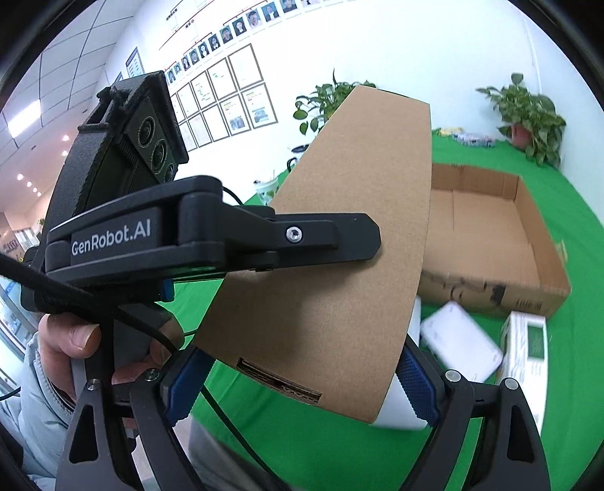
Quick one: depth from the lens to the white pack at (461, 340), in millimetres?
214
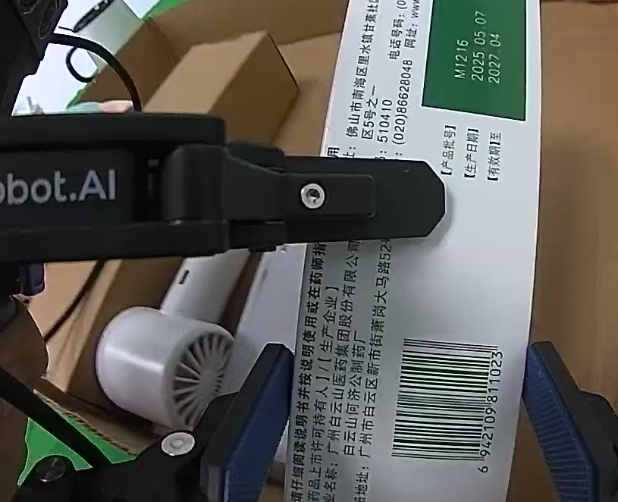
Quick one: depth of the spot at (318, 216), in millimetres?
103
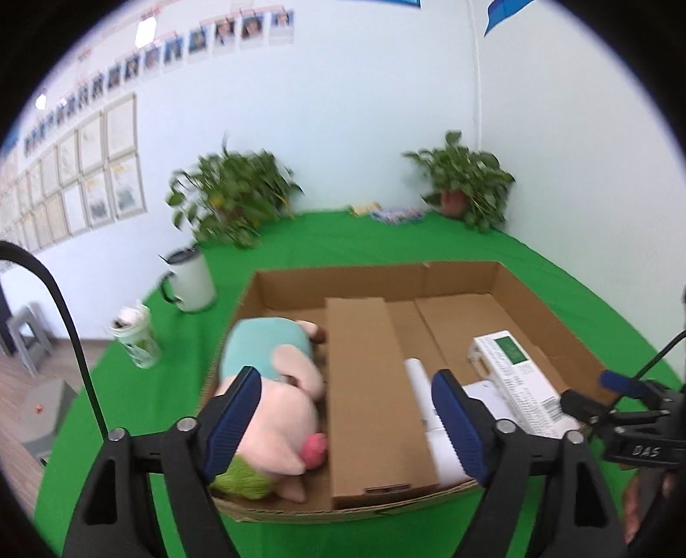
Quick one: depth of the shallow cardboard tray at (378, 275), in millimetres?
459
